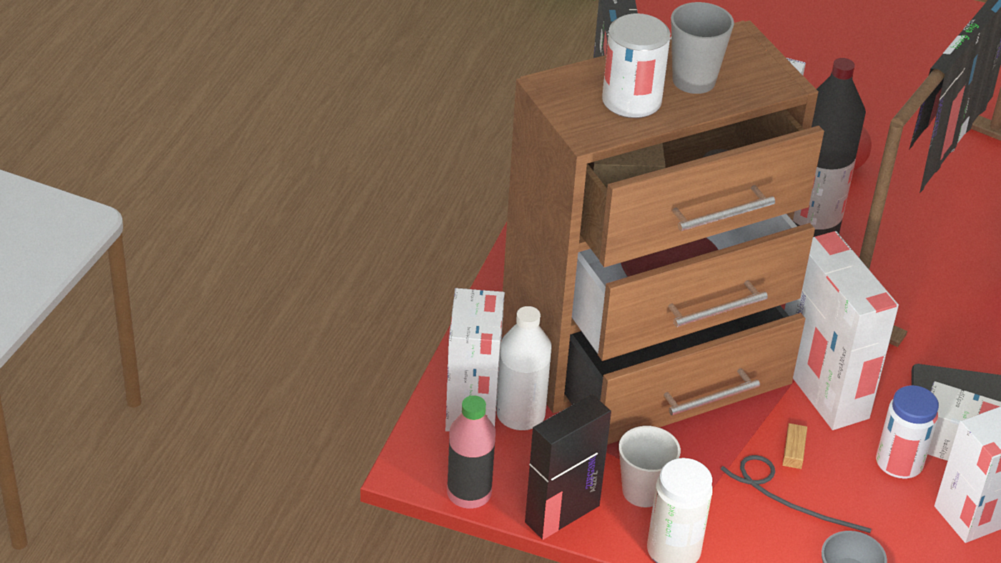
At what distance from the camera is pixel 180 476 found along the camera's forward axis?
351.9 centimetres

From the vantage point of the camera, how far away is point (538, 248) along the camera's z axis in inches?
98.95

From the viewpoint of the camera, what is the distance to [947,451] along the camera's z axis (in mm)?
2584

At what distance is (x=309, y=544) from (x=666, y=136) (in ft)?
4.405

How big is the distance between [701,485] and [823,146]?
2.117ft

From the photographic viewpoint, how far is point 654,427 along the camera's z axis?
8.209 feet

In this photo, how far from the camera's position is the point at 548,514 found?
243.2cm

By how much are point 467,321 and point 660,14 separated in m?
1.034

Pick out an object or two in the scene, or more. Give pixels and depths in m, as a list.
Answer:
- cup (645, 461): 2.533 m
- bottle (523, 372): 2.524 m

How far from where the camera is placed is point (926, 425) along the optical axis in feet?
8.195

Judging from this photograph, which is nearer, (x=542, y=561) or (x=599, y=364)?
(x=599, y=364)

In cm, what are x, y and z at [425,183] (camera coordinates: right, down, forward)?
(-16.1, -21.2, 416.1)

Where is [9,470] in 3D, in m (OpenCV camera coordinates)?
(-0.824, 0.317, 3.243)

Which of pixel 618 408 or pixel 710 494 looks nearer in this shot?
pixel 710 494

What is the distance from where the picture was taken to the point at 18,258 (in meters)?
3.251

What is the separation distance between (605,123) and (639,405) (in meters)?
0.398

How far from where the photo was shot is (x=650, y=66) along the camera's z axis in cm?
232.7

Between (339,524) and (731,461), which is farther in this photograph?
(339,524)
